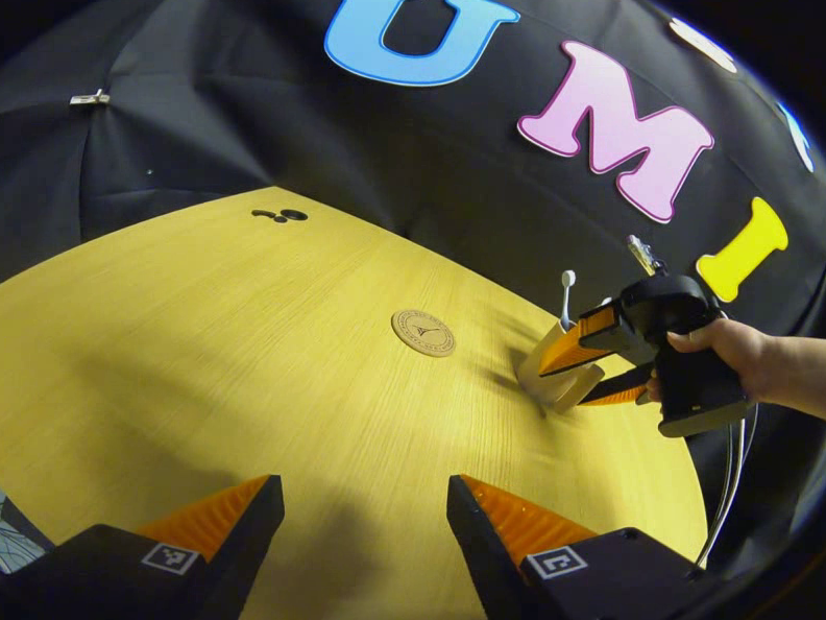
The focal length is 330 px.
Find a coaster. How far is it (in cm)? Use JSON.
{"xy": [423, 332], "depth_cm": 42.5}
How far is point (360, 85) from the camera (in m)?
0.45
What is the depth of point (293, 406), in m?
0.27
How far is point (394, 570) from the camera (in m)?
0.18
